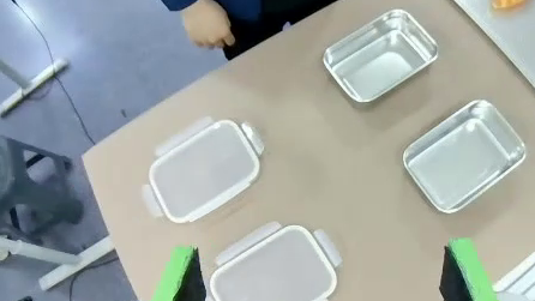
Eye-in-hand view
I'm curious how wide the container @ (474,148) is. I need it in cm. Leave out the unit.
18.3

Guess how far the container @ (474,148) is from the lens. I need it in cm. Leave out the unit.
71.8

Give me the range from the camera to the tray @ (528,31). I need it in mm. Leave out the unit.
796

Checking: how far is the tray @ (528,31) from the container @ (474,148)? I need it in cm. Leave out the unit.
28.8

